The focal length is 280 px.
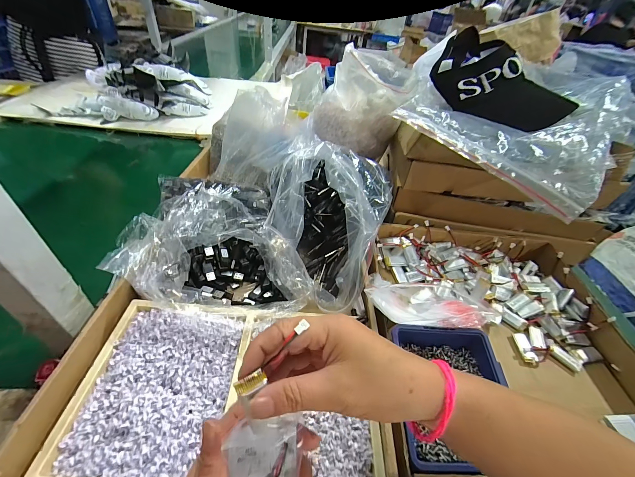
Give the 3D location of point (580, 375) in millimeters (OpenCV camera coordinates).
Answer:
(365, 190, 386)

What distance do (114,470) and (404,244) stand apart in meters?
0.467

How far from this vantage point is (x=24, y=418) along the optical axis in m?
0.251

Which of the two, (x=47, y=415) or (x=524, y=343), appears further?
(x=524, y=343)

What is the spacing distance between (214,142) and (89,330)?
46.2cm

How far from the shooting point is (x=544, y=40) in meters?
1.430

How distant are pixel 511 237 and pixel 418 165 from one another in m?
0.236

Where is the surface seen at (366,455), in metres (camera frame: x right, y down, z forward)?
(0.050, 0.221, 0.283)

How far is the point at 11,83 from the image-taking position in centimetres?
95.0

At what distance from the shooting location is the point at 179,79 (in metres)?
0.877

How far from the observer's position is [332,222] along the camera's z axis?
1.580 feet

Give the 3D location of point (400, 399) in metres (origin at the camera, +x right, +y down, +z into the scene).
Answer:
(0.050, 0.096, 0.166)

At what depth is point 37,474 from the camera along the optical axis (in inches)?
9.74

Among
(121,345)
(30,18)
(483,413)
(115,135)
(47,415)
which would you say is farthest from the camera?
(30,18)

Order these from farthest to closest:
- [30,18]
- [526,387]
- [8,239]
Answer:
[30,18] → [526,387] → [8,239]

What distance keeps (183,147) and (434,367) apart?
3.498ft

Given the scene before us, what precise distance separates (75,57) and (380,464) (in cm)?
167.6

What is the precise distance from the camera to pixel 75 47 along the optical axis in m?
1.129

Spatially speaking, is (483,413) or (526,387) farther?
(526,387)

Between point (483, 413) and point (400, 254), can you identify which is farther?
point (400, 254)

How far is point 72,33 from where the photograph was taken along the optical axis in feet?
3.601

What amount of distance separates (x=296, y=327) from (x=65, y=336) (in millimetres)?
303

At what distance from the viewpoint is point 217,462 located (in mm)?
168
